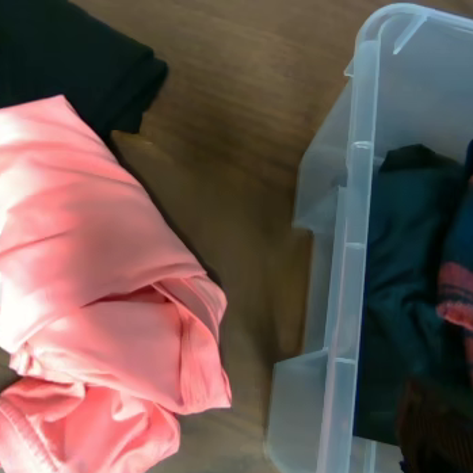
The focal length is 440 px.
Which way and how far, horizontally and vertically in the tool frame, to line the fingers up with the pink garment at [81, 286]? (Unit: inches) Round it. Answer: It's 2 inches left and 2 inches down.
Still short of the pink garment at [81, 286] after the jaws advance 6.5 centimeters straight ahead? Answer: yes
